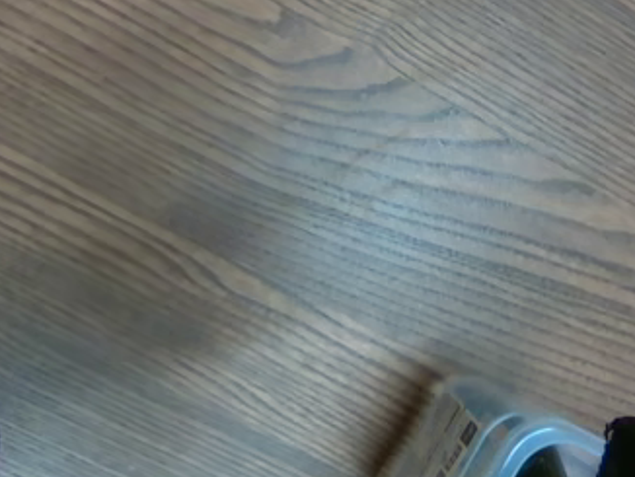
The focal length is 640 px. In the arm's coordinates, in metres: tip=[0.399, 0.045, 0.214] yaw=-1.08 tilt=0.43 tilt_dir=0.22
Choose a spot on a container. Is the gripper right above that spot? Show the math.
Container: pixel (491, 454)
Where the gripper would land: (239, 266)
Offset right in the image ≈ 0.095 m
Offset up in the image ≈ -0.063 m
Image right, in the arm's axes = (cos(yaw), sin(yaw)) = (cos(-1.08), sin(-1.08)) = (0.471, -0.882)
Image up, in the arm's axes = (-sin(yaw), cos(yaw)) = (0.882, 0.471)
Move = offset right × image right + offset up × image up = 0.095 × (0.471, -0.882) + (-0.063) × (0.882, 0.471) = (-0.011, -0.113) m
New position = tip + move = (0.399, 0.045) + (-0.011, -0.113) = (0.388, -0.068) m
Length of the move = √((-0.011)² + (-0.113)²) = 0.114 m
Lined up (within 0.02 m)? 0.114 ≥ 0.02, so no
